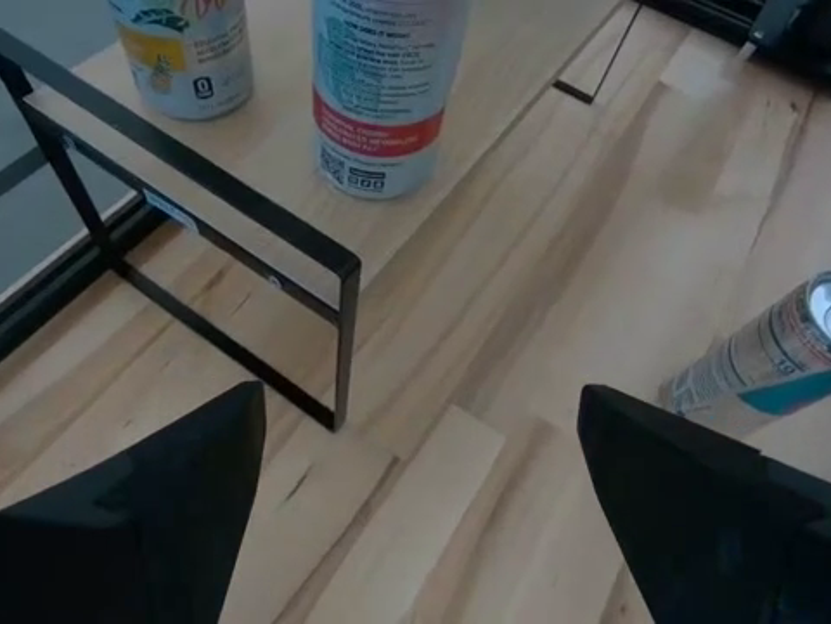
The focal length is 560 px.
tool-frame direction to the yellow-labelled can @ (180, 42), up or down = up
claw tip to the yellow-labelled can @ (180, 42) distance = 0.206m
